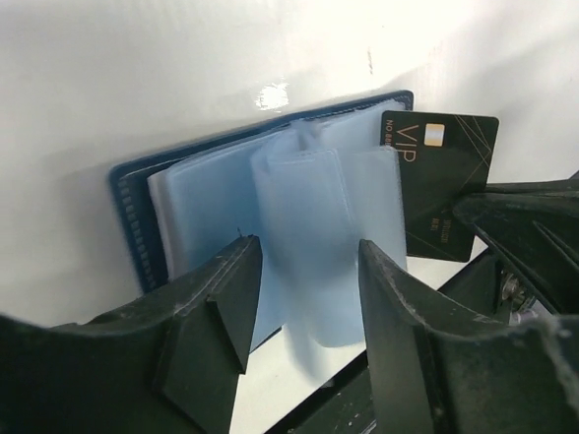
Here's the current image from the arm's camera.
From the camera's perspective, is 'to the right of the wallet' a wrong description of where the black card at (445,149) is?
no
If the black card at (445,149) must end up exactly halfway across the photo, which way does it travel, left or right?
left
